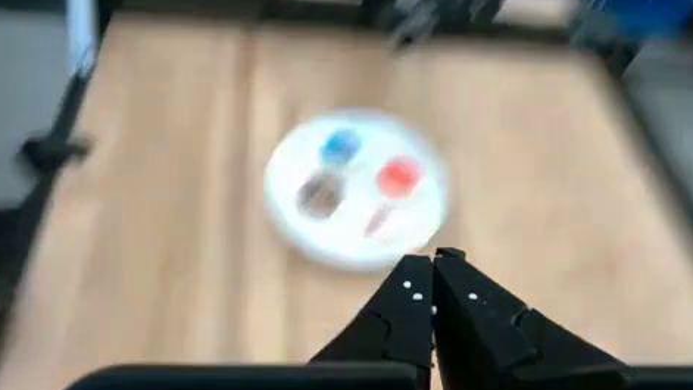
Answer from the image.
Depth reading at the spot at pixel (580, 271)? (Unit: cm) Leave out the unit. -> 52.5
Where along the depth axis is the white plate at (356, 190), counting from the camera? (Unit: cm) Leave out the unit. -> 53.9
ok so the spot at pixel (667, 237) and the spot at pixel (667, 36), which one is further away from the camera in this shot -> spot at pixel (667, 36)
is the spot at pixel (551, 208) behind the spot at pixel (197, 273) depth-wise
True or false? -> True
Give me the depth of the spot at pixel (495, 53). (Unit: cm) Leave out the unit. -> 75.7
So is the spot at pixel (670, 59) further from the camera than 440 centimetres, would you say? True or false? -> False
